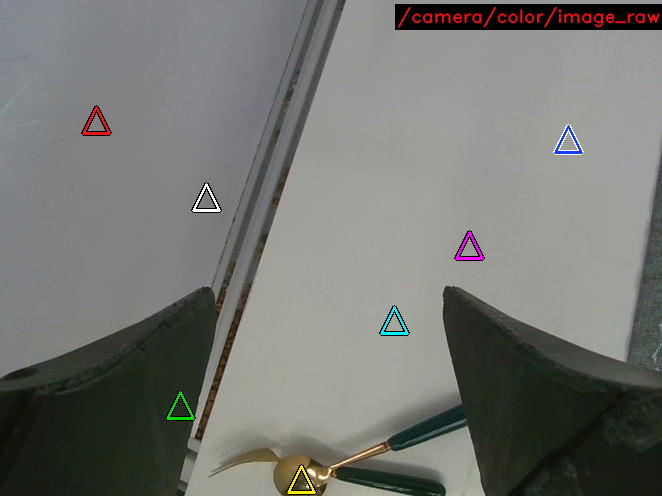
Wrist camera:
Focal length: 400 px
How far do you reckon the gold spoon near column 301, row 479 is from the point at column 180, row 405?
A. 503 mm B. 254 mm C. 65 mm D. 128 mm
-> B.
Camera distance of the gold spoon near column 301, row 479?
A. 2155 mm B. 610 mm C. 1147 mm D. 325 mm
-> D.
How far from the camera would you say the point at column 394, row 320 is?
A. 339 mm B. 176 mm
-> A.
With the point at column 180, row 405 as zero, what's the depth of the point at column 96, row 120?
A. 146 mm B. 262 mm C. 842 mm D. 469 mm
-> A.
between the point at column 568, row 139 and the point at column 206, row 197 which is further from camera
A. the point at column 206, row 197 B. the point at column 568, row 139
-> A.
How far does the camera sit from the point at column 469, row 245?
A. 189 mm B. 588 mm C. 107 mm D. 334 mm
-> D.
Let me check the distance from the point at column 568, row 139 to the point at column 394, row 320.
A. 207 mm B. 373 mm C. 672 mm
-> A.
